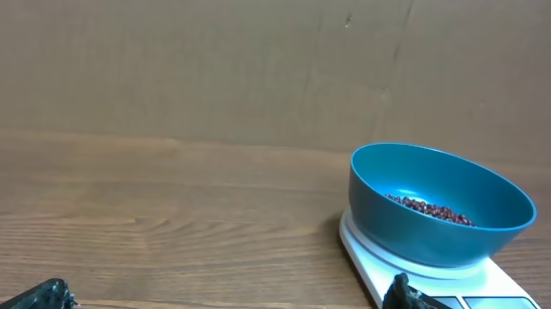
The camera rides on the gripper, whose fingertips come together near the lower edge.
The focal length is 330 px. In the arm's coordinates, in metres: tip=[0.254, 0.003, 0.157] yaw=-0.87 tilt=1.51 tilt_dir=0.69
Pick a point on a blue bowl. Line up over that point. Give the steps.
Blue bowl: at (413, 171)
Where the gripper would land: below the picture
Error right in the picture ≈ 0.237 m
Error up in the picture ≈ 0.293 m
Picture right, in the arm's axes = (cos(yaw), sin(yaw)) = (cos(-0.87), sin(-0.87)) = (0.645, -0.764)
Picture up, in the arm's axes = (-sin(yaw), cos(yaw)) = (0.764, 0.645)
Move = error right × picture right + error up × picture up = 0.237 × (0.645, -0.764) + 0.293 × (0.764, 0.645) = (0.377, 0.008) m
New position = tip + move = (0.254, 0.003) + (0.377, 0.008) = (0.631, 0.011) m
Distance to move = √(0.377² + 0.008²) = 0.377 m
Already lined up (within 0.02 m)? 0.377 ≥ 0.02, so no
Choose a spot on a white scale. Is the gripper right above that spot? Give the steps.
White scale: at (475, 288)
Where the gripper would land: below the picture
Error right in the picture ≈ 0.252 m
Error up in the picture ≈ 0.155 m
Picture right, in the arm's axes = (cos(yaw), sin(yaw)) = (cos(-0.87), sin(-0.87)) = (0.645, -0.764)
Picture up, in the arm's axes = (-sin(yaw), cos(yaw)) = (0.764, 0.645)
Move = error right × picture right + error up × picture up = 0.252 × (0.645, -0.764) + 0.155 × (0.764, 0.645) = (0.281, -0.093) m
New position = tip + move = (0.254, 0.003) + (0.281, -0.093) = (0.535, -0.090) m
Distance to move = √(0.281² + (-0.093)²) = 0.296 m
Lined up (within 0.02 m)? 0.296 ≥ 0.02, so no
